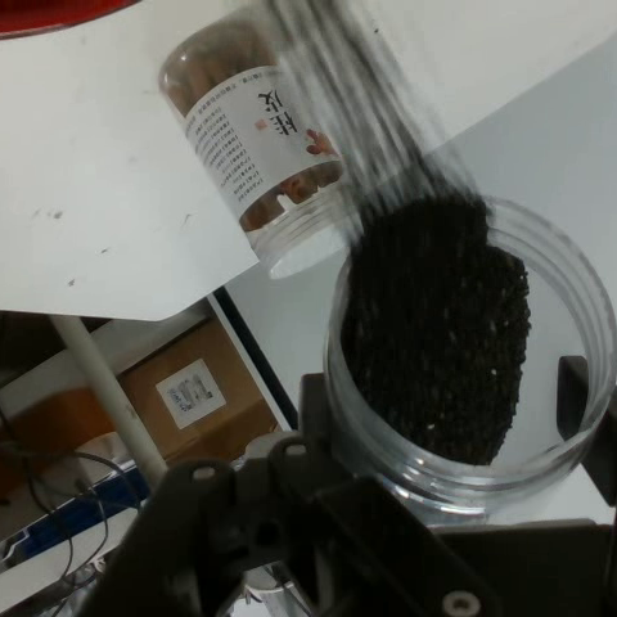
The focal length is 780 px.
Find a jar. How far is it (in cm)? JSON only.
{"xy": [271, 161], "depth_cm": 37.4}
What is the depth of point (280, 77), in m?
0.39
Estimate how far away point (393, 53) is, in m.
0.54
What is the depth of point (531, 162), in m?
0.97
